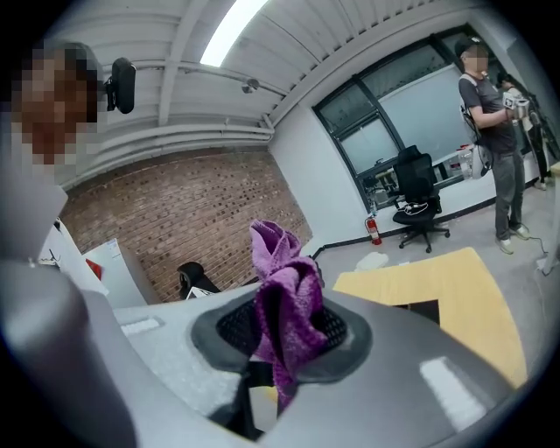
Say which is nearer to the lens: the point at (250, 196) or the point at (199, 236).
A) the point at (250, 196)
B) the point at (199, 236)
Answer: B
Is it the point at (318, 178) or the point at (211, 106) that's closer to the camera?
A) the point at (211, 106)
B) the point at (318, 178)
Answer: A
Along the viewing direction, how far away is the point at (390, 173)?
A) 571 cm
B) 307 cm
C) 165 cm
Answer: C
